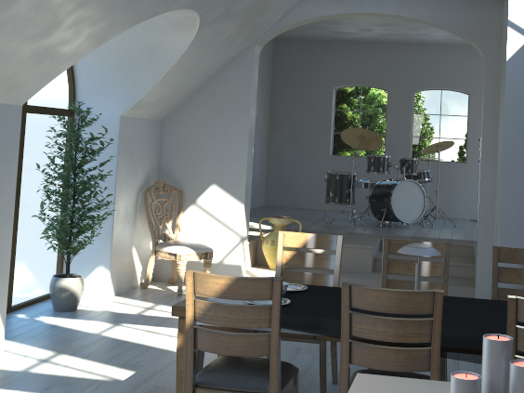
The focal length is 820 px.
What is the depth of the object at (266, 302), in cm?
454.1
